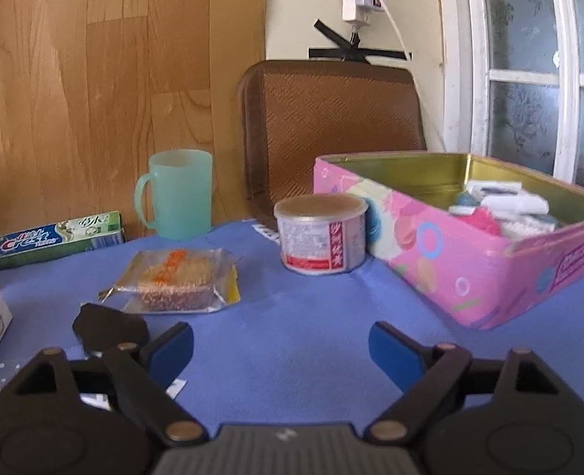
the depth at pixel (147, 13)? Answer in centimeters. 37.0 centimeters
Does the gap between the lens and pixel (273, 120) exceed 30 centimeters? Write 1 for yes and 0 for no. 1
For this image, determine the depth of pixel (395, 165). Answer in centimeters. 49.2 centimeters
